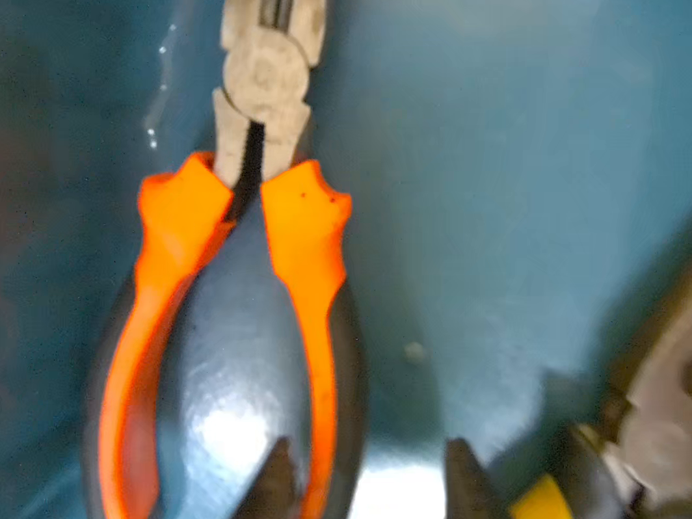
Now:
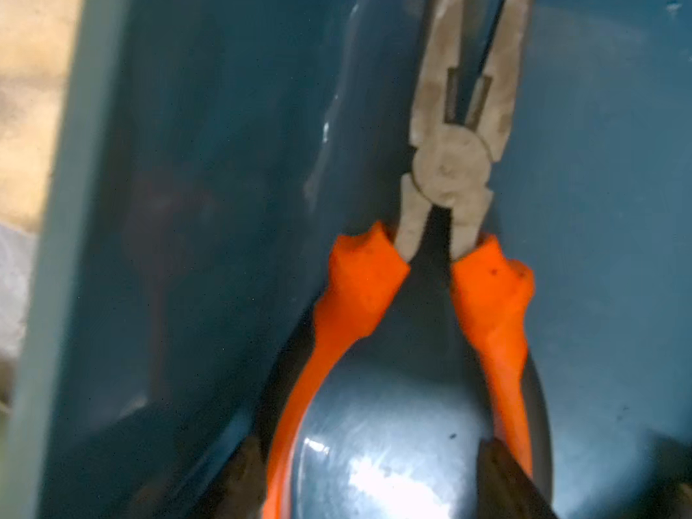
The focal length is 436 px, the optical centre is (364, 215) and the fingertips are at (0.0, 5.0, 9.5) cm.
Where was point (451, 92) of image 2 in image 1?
out of view
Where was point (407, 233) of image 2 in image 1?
[226, 156]
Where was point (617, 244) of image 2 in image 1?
[497, 171]
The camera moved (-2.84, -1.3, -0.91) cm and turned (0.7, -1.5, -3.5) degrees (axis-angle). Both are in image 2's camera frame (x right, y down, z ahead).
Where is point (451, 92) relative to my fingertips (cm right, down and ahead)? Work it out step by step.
In image 1: out of view, so can't triangulate
Depth ≈ 8.9 cm
Right of the camera = (x − centre x) × depth / focal length = (451 − 364) × 8.9 / 436 = 1.8 cm
Down from the camera = (y − centre y) × depth / focal length = (92 − 215) × 8.9 / 436 = -2.5 cm
From the fingertips = (right, down, depth) − fingertips = (1.8, -2.5, 8.9) − (0.0, 5.0, 9.5) = (1.8, -7.5, -0.6) cm
Between the fingers? no
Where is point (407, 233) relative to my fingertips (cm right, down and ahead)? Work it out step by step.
In image 1: (226, 156)
Lens distortion: small
With the camera's turn undone = (226, 156) rotated by (-0.7, 1.5, 3.5) degrees = (242, 154)
Parallax in x = 242 − 407 = -165 px
Pixels from centre = 242 − 364 = -122 px
Depth = (focal length × move right − pixels from centre × move ahead) / parallax = (436 × (-2.84) − (-122) × (-0.91)) / (-165) = (-1238.24 − 111.02) / (-165) = -1349.26 / (-165) = 8.2 cm
Right of the camera = (x − centre x) × depth / focal length = (407 − 364) × 8.2 / 436 = 0.8 cm
Down from the camera = (y − centre y) × depth / focal length = (233 − 215) × 8.2 / 436 = 0.3 cm
From the fingertips = (right, down, depth) − fingertips = (0.8, 0.3, 8.2) − (0.0, 5.0, 9.5) = (0.8, -4.7, -1.3) cm
Between the fingers? no
